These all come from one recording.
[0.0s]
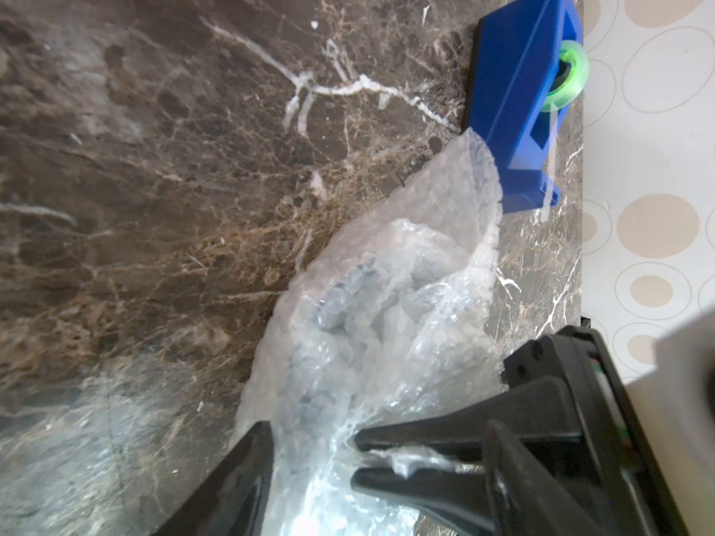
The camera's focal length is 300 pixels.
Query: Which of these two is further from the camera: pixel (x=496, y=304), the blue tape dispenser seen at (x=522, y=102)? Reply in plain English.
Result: Of pixel (x=496, y=304) and the blue tape dispenser seen at (x=522, y=102), the more remote from the camera is pixel (x=496, y=304).
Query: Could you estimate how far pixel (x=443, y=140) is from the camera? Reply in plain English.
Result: Looking through the camera, pixel (x=443, y=140) is about 23.6 cm away.
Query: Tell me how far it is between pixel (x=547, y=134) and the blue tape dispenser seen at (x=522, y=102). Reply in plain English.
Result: Measured point to point, pixel (x=547, y=134) and the blue tape dispenser seen at (x=522, y=102) are 3.7 cm apart.
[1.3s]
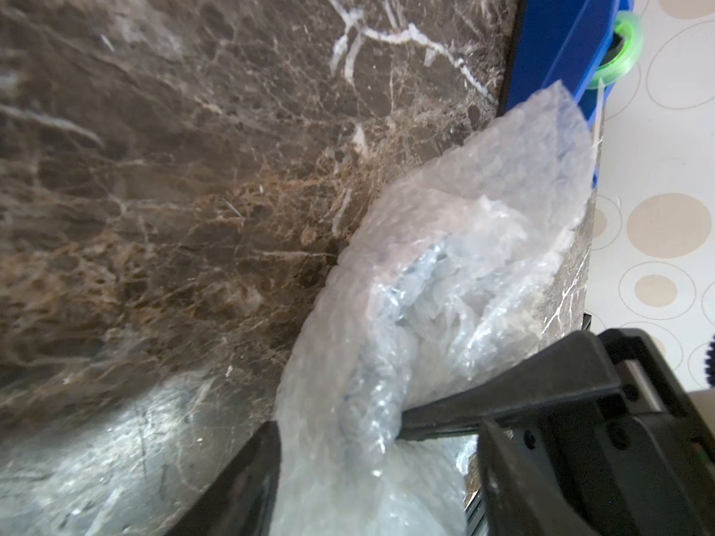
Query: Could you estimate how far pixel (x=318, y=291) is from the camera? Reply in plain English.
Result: Seen from the camera, pixel (x=318, y=291) lies at a depth of 14.8 cm.
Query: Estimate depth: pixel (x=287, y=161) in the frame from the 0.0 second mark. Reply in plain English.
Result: The depth at pixel (x=287, y=161) in the frame from the 0.0 second mark is 15.6 cm.
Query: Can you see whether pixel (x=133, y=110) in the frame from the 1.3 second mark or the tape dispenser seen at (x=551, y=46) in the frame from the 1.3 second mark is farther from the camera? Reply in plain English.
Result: In terms of distance to the camera, between pixel (x=133, y=110) in the frame from the 1.3 second mark and the tape dispenser seen at (x=551, y=46) in the frame from the 1.3 second mark the larger belongs to the tape dispenser seen at (x=551, y=46) in the frame from the 1.3 second mark.
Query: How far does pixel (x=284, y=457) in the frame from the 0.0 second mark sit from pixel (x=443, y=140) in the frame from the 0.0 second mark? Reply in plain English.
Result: The segment joining pixel (x=443, y=140) in the frame from the 0.0 second mark and pixel (x=284, y=457) in the frame from the 0.0 second mark has a length of 22.4 cm.
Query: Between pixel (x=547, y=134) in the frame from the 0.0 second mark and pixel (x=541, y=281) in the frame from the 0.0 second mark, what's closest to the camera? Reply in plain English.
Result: Of pixel (x=547, y=134) in the frame from the 0.0 second mark and pixel (x=541, y=281) in the frame from the 0.0 second mark, the shallower in depth is pixel (x=547, y=134) in the frame from the 0.0 second mark.
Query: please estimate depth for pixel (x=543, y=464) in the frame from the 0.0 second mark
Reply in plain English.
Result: The distance from the camera to pixel (x=543, y=464) in the frame from the 0.0 second mark is 11.2 cm.
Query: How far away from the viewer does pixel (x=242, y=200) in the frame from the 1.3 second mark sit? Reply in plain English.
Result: By my estimate, pixel (x=242, y=200) in the frame from the 1.3 second mark is 11.9 cm from the camera.
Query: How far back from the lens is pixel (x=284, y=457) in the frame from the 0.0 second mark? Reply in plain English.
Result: From where the picture was taken, pixel (x=284, y=457) in the frame from the 0.0 second mark is about 11.6 cm away.
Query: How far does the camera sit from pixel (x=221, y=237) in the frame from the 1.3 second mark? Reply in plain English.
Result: Pixel (x=221, y=237) in the frame from the 1.3 second mark has a depth from the camera of 11.7 cm.
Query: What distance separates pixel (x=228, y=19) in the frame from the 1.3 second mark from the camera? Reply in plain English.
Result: The z-distance from the camera to pixel (x=228, y=19) in the frame from the 1.3 second mark is 10.8 cm.
